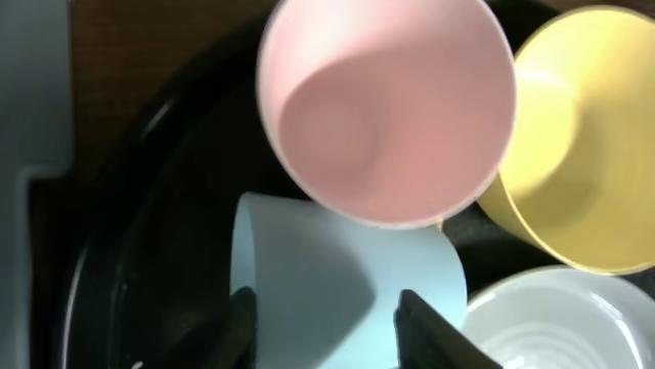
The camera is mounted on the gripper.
State the lateral offset of the yellow round bowl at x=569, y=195 with respect to the gripper tips.
1: 0.141 meters to the right
2: 0.141 meters to the left
1
From where this photo was taken, how far away is the yellow round bowl?
1: 0.337 meters
2: 0.190 meters
2
